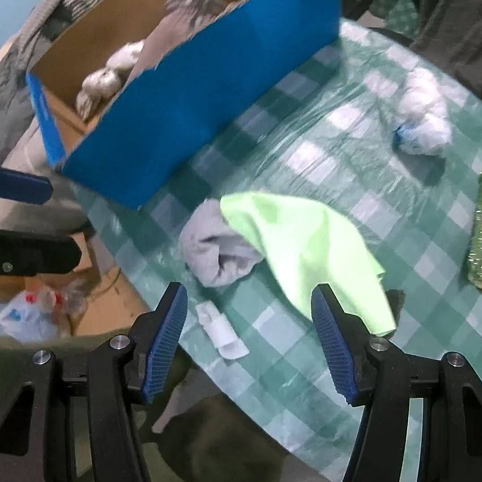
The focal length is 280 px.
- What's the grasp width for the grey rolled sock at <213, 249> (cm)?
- 4.1cm
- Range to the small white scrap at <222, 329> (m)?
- 0.197m
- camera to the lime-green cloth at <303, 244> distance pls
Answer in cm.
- 17.8cm
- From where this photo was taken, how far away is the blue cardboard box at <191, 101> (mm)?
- 200mm
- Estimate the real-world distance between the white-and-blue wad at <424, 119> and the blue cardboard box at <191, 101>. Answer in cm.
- 18.7cm
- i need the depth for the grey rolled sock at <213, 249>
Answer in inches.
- 7.3in
